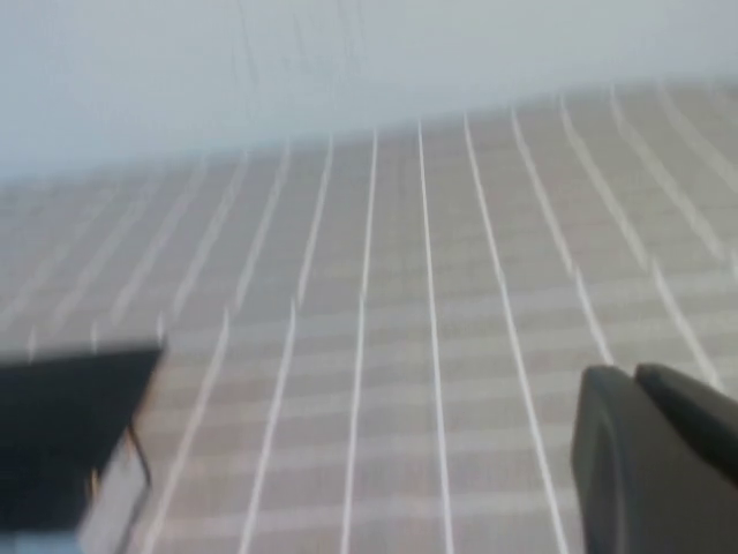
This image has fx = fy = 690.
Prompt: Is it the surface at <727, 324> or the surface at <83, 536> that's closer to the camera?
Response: The surface at <83, 536>, I think.

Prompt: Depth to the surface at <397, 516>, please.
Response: Roughly 335mm.

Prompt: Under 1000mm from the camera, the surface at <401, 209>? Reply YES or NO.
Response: YES.

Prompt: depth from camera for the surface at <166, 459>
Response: 391mm from the camera.

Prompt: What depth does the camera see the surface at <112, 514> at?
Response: Somewhere near 340mm.

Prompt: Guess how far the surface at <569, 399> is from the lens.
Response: I'd estimate 384mm.

